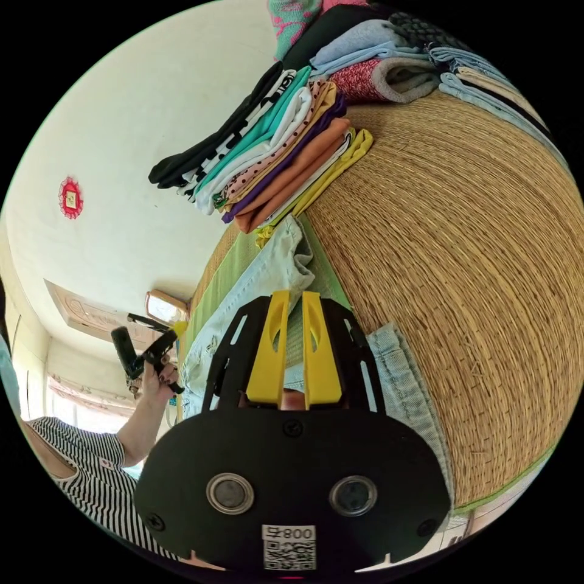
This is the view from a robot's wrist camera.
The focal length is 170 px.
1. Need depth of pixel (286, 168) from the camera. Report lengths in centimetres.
24.3 cm
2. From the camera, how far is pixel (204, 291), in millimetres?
871 mm
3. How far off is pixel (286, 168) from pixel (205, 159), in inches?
5.5 in
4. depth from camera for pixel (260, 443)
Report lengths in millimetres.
39 mm
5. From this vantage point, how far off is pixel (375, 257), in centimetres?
17.5 cm
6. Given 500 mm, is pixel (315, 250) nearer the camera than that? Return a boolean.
True
